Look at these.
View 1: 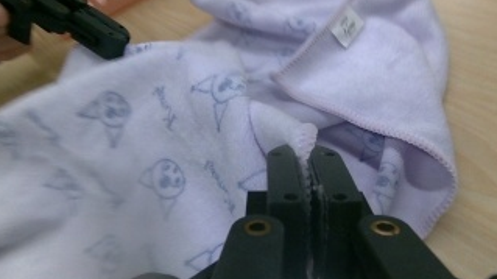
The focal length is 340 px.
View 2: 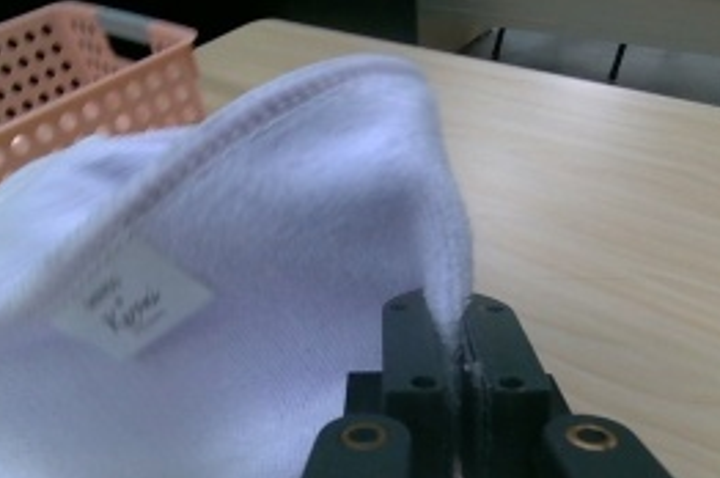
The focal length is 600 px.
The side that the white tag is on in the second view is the left.
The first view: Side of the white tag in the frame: right.
